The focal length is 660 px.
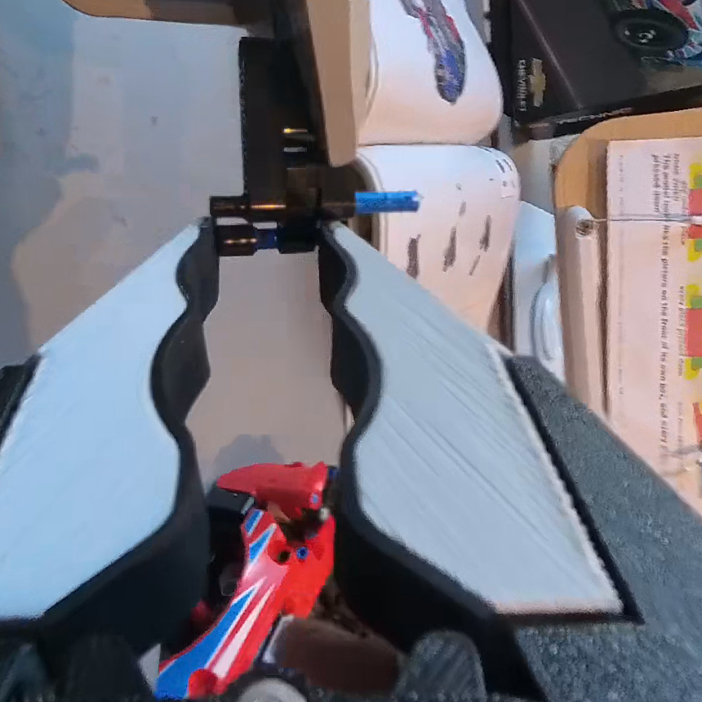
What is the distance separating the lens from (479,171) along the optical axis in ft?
1.35

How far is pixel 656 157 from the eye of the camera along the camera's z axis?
1.611 feet

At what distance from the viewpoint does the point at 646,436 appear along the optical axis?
0.52 metres

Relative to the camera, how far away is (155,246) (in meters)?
0.24

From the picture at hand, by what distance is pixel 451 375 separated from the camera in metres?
0.10

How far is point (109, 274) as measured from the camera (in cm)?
21.9

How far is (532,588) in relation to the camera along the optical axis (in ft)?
0.23

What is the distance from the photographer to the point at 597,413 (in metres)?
0.51

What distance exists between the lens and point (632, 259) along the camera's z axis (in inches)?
19.72
